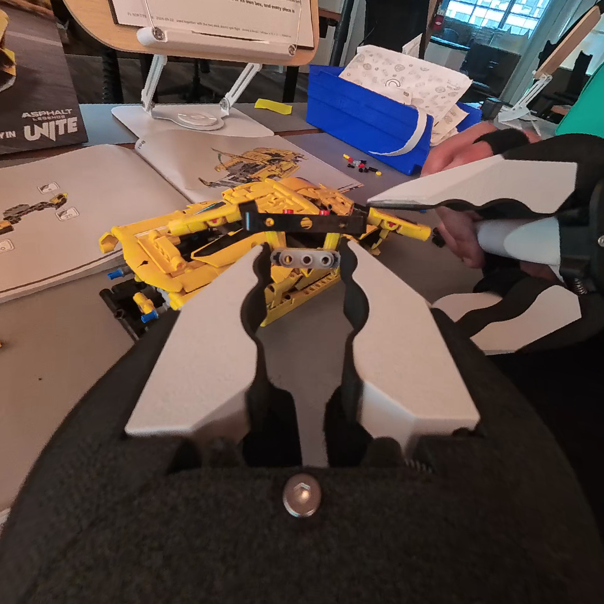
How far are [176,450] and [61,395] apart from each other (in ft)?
0.582

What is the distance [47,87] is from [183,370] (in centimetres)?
43.9

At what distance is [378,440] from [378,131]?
582 mm

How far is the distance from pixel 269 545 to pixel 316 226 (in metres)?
0.111

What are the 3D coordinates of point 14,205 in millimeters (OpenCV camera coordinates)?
(-261, -89, 289)

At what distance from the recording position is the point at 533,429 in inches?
2.54

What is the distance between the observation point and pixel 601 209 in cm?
14.8

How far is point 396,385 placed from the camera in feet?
0.239

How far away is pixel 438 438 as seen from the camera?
2.52 inches

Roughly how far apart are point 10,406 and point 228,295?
17.3 cm

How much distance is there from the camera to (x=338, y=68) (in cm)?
61.2

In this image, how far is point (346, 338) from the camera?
262 mm

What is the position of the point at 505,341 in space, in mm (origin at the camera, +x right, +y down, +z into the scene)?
(104, 19, 161)

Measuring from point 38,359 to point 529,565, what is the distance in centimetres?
25.1

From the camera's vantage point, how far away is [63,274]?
0.247m

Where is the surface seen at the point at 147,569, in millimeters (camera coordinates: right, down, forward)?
(-20, 35, 46)

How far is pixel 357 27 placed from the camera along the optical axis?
3.800 meters

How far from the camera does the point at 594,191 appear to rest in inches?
5.80
